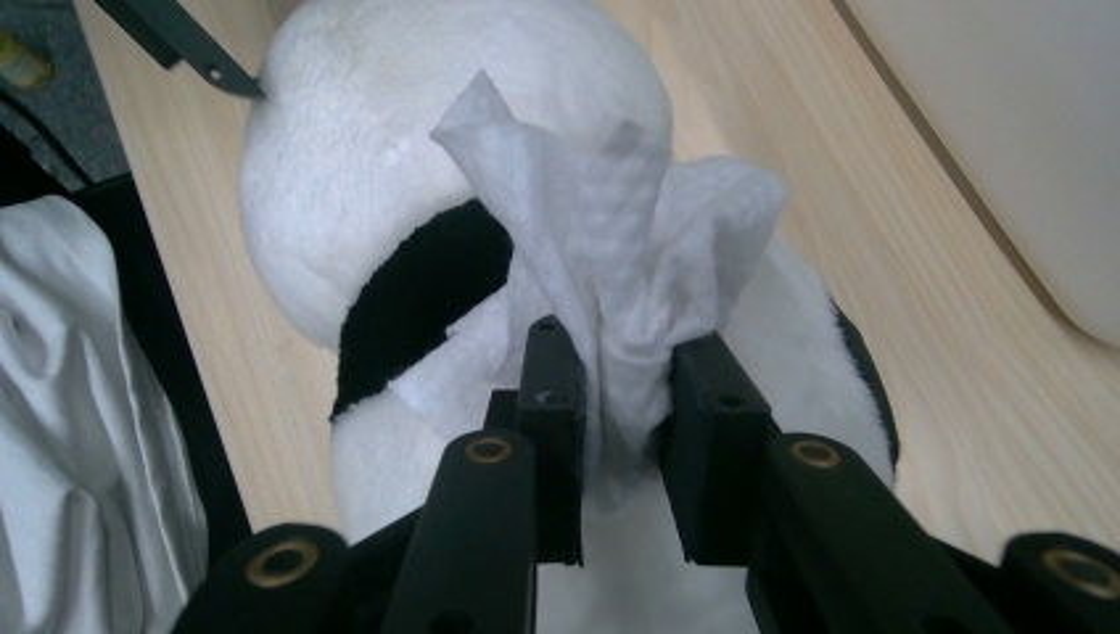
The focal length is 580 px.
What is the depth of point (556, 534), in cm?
7.8
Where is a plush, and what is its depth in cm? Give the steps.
Position in the image: (418, 262)
Endpoints: (339, 378), (770, 233)
Size in the image = √((770 − 339)² + (378 − 233)²) = 455 px
True size ≈ 9.6 cm
Distance from the camera = focal length × true size / size in the image = 580 × 9.6 / 455 = 12.2 cm
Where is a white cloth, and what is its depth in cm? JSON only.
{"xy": [104, 521], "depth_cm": 26.3}
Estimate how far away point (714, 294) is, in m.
0.098
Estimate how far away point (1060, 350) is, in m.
0.238
